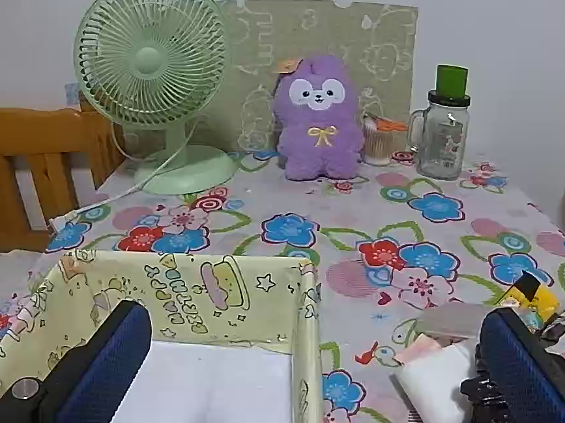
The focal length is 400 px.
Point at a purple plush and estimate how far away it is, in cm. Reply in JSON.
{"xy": [314, 104], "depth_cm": 63.2}
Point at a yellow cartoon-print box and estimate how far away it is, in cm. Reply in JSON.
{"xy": [223, 300], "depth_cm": 28.9}
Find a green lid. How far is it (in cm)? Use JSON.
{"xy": [451, 81], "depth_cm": 60.0}
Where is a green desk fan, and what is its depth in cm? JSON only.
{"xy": [151, 45], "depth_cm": 45.4}
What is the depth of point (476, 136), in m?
0.788
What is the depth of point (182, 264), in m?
0.280
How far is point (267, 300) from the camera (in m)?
0.289
